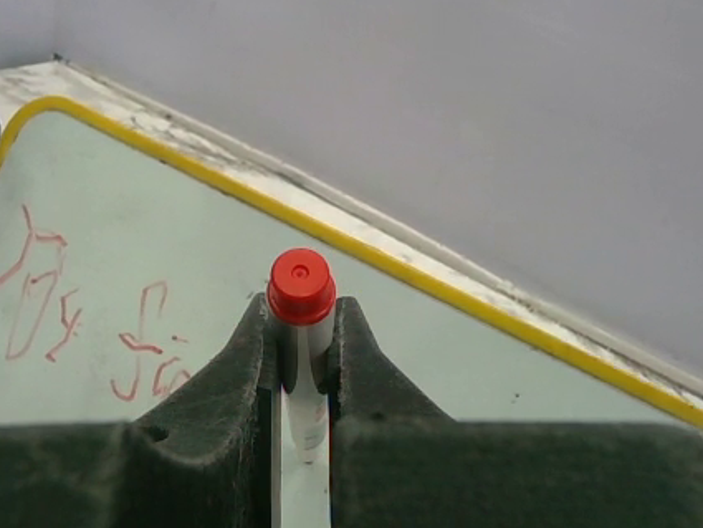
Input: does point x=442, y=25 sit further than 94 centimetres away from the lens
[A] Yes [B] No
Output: [B] No
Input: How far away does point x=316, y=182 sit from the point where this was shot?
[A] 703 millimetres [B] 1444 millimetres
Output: [A] 703 millimetres
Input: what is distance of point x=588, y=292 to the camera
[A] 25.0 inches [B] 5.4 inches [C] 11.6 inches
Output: [A] 25.0 inches
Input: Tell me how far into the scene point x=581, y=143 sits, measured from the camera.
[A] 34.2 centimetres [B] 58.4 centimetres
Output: [B] 58.4 centimetres
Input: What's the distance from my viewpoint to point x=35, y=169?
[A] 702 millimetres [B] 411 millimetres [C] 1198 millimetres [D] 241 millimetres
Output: [D] 241 millimetres
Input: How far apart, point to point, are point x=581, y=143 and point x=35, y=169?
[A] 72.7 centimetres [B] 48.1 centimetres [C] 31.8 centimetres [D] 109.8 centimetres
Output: [B] 48.1 centimetres
